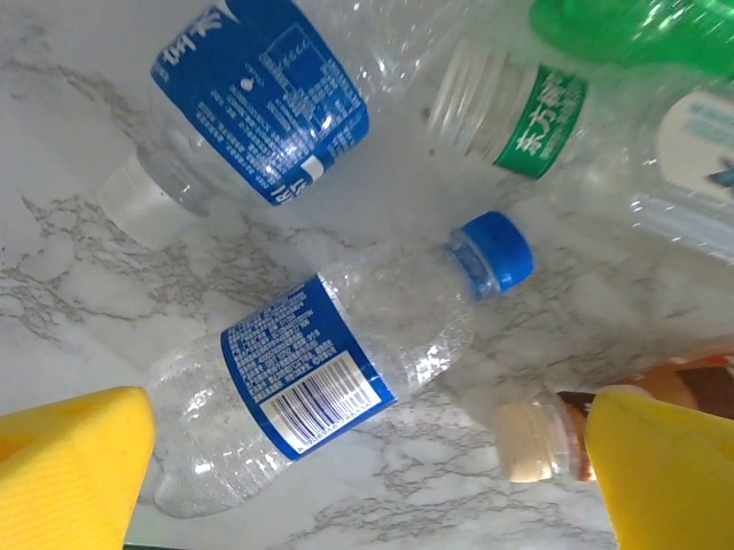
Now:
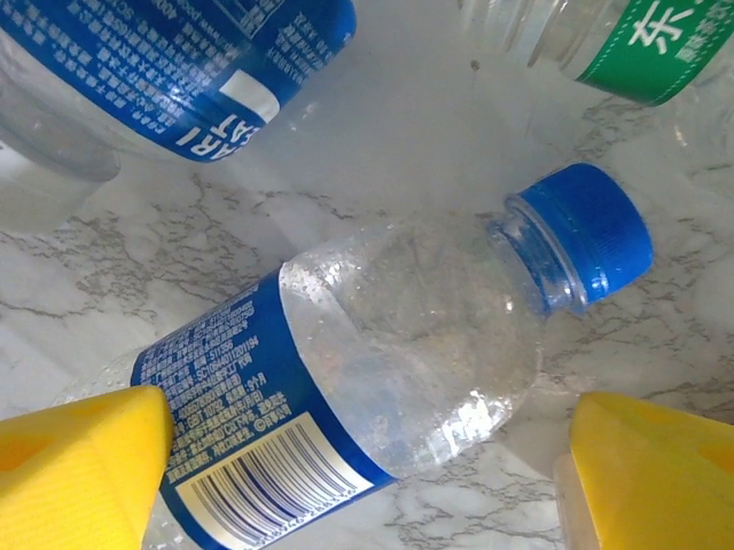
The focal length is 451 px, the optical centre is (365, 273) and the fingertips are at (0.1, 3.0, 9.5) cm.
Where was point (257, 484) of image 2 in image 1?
[314, 398]
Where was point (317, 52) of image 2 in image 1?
[349, 145]
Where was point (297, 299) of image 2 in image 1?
[335, 287]
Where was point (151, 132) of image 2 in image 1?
[261, 187]
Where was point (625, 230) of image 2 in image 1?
[518, 247]
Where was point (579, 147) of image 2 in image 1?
[495, 203]
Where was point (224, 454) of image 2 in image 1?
[292, 380]
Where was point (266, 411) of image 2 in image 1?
[320, 352]
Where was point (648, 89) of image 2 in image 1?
[529, 171]
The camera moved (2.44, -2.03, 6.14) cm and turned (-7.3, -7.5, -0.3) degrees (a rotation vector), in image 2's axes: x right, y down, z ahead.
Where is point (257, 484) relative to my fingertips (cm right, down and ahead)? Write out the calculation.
In image 1: (314, 398)
Lens distortion: small
Without the rotation = (314, 398) rotated by (7.3, 7.5, 0.3) degrees = (373, 337)
Disparity in y = 337 − 484 = -147 px
Pixels from centre = 337 − 273 = 64 px
Depth = (focal length × move down − pixels from centre × move ahead) ÷ disparity = (451 × (-2.03) − 64 × 6.14) ÷ (-147) = (-915.53 − 392.96) ÷ (-147) = -1308.49 ÷ (-147) = 8.9 cm
Right of the camera = (x − centre x) × depth ÷ focal length = (257 − 365) × 8.9 ÷ 451 = -2.1 cm
Down from the camera = (y − centre y) × depth ÷ focal length = (484 − 273) × 8.9 ÷ 451 = 4.2 cm
Offset = (right, down, depth) − fingertips = (-2.1, 4.2, 8.9) − (0.1, 3.0, 9.5) = (-2.2, 1.2, -0.6) cm
Between the fingers? maybe
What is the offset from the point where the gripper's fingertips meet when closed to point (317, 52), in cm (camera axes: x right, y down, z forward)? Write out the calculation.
In image 1: (349, 145)
Lens distortion: small
Without the rotation = (349, 145) rotated by (7.3, 7.5, 0.3) degrees = (410, 80)
Disparity in x = 410 − 317 = 93 px
Pixels from centre = 410 − 365 = 45 px
Depth = (focal length × move right − pixels from centre × move ahead) ÷ disparity = (451 × 2.44 − 45 × 6.14) ÷ 93 = (1100.44 − 276.3) ÷ 93 = 824.14 ÷ 93 = 8.9 cm
Right of the camera = (x − centre x) × depth ÷ focal length = (317 − 365) × 8.9 ÷ 451 = -0.9 cm
Down from the camera = (y − centre y) × depth ÷ focal length = (52 − 273) × 8.9 ÷ 451 = -4.4 cm
Offset = (right, down, depth) − fingertips = (-0.9, -4.4, 8.9) − (0.1, 3.0, 9.5) = (-1.0, -7.4, -0.6) cm
Between the fingers? no
